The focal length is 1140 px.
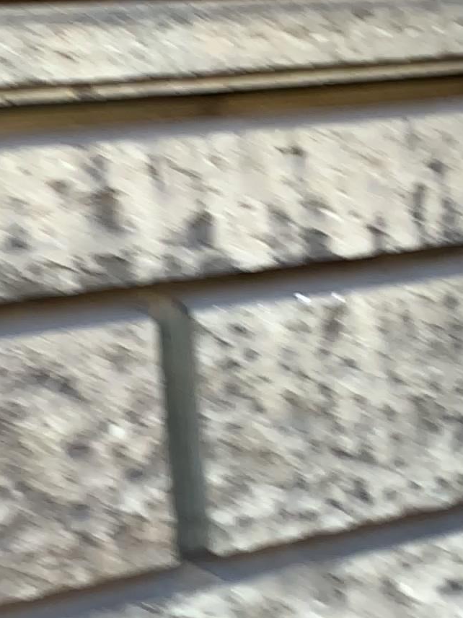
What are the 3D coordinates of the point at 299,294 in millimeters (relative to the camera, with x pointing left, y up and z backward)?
(-125, 27, -2098)

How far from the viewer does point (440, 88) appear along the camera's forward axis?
213 cm

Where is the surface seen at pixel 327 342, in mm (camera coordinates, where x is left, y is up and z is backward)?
(-173, -61, -2079)

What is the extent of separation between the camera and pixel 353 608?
85.9 inches

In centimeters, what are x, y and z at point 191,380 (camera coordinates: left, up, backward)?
(7, -12, -202)

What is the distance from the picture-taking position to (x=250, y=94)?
2.01 m

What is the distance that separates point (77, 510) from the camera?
1.99 meters

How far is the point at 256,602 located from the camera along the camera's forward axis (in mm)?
2129

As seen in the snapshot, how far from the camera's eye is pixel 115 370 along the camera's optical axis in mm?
1980

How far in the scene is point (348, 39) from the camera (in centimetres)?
197

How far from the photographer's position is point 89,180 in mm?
1913

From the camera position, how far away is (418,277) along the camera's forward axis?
2170mm

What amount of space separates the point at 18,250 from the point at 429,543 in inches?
38.0
